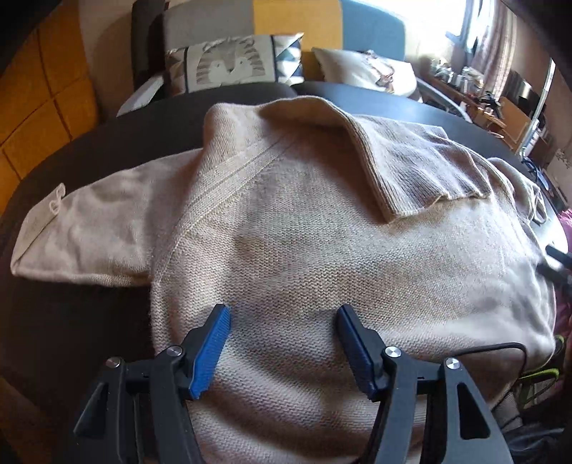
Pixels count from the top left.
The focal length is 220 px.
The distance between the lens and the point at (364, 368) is 70 millimetres.
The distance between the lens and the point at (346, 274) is 122 millimetres.
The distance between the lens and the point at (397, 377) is 56 millimetres.
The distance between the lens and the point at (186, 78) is 574 millimetres.
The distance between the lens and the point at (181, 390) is 56 millimetres.
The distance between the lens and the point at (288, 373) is 98 millimetres.
